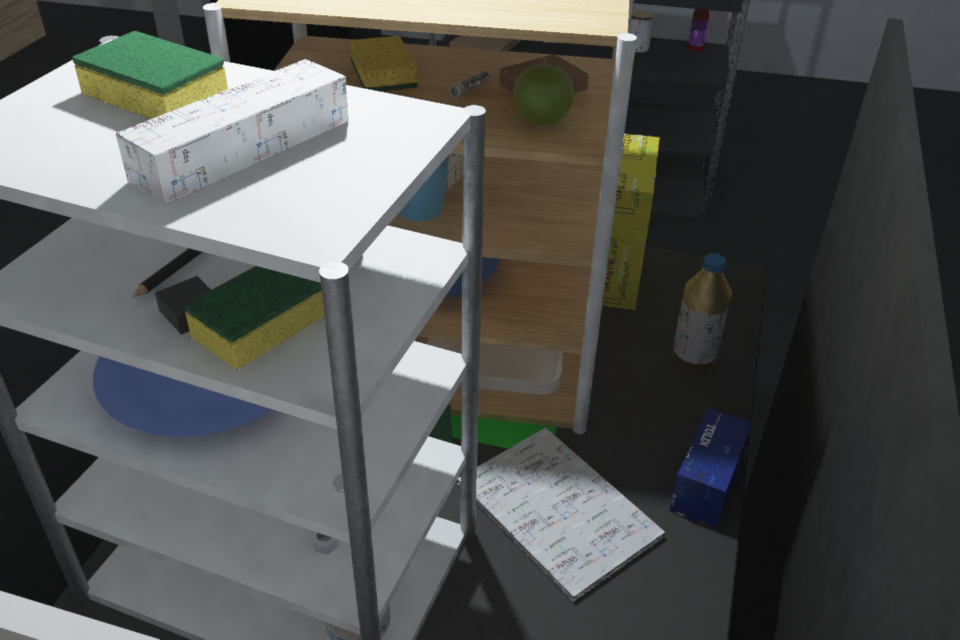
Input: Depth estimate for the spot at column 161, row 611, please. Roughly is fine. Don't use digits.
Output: one hundred five centimetres
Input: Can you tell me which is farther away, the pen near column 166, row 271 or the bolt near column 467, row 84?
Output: the bolt
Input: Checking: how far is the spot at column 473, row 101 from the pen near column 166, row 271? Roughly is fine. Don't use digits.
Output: forty-seven centimetres
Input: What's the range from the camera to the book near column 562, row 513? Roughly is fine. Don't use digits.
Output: one hundred seventeen centimetres
